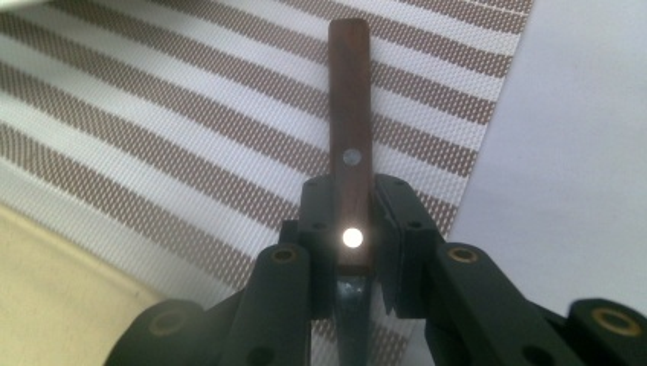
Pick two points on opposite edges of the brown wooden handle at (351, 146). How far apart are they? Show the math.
True size ≈ 1.2 cm
Edges: (330, 146), (371, 146)
Size in pixels = 371 − 330 = 41 px
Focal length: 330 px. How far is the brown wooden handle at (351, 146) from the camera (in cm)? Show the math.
Distance = focal length × true size / size in pixels = 330 × 1.2 / 41 = 9.7 cm
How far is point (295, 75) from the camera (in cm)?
13.3
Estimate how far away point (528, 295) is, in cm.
10.3
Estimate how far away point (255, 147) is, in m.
0.124
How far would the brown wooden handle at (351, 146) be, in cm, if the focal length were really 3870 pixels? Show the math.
Distance = focal length × true size / size in pixels = 3870 × 1.2 / 41 = 113.3 cm
